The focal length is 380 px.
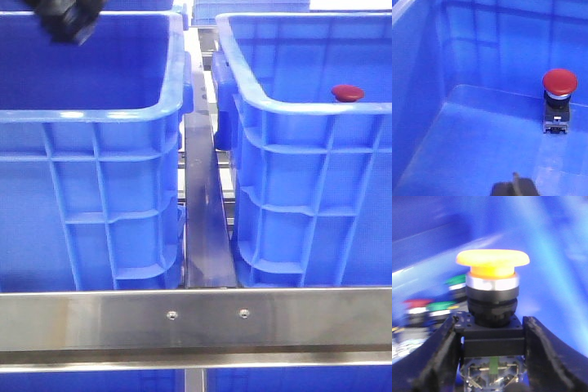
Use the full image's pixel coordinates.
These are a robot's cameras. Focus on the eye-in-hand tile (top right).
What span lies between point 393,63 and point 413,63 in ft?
0.13

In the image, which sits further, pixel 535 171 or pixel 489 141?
pixel 489 141

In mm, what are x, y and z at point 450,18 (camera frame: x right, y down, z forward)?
(-48, -96, 460)

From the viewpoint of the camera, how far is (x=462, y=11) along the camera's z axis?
450 millimetres

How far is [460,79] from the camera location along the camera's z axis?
52.3 centimetres

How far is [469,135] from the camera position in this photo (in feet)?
1.53

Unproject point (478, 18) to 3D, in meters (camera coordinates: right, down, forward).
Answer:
(-0.013, -0.094, 0.449)

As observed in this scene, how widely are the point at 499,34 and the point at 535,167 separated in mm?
163

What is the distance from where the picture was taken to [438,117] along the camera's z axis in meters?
0.49

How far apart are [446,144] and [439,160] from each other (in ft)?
0.08

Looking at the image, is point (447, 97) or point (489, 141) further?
point (447, 97)

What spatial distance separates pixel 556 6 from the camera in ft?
1.33

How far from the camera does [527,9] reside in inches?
16.54

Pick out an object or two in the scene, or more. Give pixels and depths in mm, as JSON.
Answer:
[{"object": "red button", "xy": [559, 81], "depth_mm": 416}]

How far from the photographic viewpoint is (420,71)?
428 mm

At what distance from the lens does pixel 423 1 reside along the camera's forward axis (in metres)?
0.41

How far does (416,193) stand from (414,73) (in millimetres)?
130

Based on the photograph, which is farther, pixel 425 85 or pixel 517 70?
pixel 517 70
